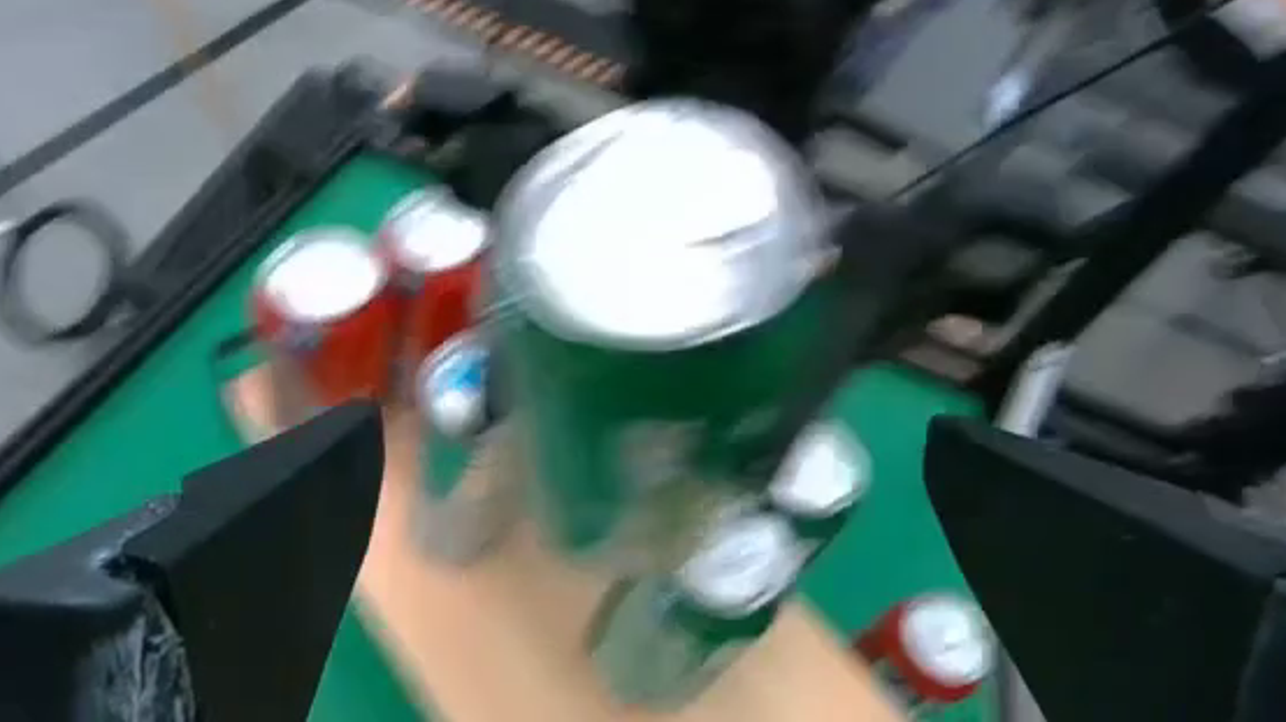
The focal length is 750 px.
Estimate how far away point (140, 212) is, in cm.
182.2
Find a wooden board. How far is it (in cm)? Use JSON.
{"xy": [477, 627], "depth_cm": 38.3}
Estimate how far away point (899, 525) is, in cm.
66.1
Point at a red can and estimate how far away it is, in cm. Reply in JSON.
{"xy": [323, 302], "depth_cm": 34.8}
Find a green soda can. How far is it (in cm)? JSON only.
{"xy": [818, 486], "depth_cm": 33.6}
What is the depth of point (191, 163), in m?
1.97
